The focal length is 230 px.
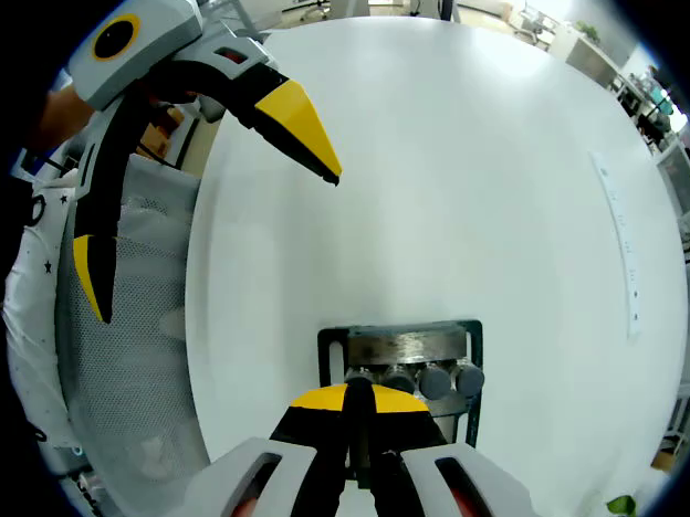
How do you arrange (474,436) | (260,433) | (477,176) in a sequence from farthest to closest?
(477,176) → (260,433) → (474,436)

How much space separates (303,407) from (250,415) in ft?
0.528

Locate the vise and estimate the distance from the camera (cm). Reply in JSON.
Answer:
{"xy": [398, 345], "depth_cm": 13.6}

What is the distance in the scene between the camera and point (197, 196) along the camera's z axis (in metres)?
0.257

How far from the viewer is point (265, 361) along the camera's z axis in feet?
0.622

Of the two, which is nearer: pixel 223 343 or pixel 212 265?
pixel 223 343

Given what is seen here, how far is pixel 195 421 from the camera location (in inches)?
7.85

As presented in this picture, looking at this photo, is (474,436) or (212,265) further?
(212,265)

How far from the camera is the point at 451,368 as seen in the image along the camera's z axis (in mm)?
123

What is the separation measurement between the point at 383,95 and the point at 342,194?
0.521 feet

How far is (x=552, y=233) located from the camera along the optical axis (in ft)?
0.583

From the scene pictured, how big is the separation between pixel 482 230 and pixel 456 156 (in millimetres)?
85

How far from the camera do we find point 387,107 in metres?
0.237

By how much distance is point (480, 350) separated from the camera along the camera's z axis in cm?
16.2

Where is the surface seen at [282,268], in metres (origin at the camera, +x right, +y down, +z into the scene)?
(-0.057, 0.009, 0.207)

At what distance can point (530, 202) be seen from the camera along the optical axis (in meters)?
0.189

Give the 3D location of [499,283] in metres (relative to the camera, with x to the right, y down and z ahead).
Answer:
(0.138, 0.020, 0.177)

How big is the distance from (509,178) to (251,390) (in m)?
0.341
